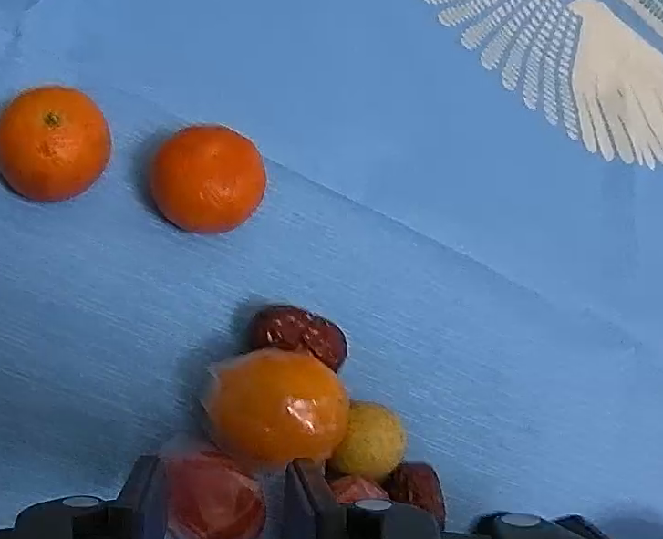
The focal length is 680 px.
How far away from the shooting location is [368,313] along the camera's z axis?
0.839 ft

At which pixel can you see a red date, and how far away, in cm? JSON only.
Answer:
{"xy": [297, 334], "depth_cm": 21.6}

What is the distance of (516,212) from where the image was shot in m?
0.318

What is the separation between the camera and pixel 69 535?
87 mm

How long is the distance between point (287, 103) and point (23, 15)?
114 millimetres

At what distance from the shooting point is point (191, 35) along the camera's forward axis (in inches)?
10.74

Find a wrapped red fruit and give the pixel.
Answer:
(215,502)

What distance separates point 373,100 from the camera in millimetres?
304

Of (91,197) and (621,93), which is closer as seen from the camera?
(91,197)

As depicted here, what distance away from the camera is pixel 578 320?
310 millimetres

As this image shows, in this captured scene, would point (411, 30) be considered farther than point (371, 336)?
Yes

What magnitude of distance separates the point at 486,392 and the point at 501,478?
35 millimetres

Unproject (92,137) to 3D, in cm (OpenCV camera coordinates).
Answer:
(-7.5, -4.3, 20.3)

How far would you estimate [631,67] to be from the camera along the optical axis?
16.53 inches

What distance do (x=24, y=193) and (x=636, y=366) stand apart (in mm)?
289

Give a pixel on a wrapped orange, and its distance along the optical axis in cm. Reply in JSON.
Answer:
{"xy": [279, 409], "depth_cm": 18.9}

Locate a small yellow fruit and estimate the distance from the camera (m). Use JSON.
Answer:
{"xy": [368, 440], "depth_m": 0.212}

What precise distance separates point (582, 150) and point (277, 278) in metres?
0.215

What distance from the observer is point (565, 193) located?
0.342 meters

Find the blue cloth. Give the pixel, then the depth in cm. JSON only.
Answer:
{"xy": [432, 83], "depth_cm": 32.8}

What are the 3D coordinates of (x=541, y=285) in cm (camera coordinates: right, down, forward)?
(9.8, 0.6, 30.7)
